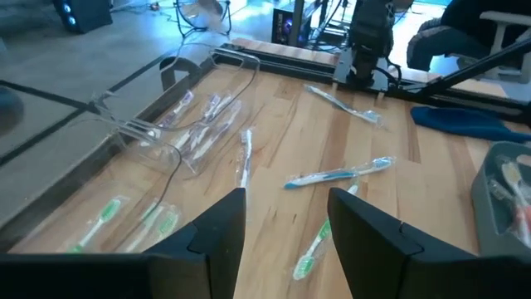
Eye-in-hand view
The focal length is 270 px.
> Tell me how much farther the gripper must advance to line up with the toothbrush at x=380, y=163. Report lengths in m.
About 0.328 metres.
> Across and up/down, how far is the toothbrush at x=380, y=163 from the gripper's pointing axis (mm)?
Right by 182 millimetres, then down by 119 millimetres.
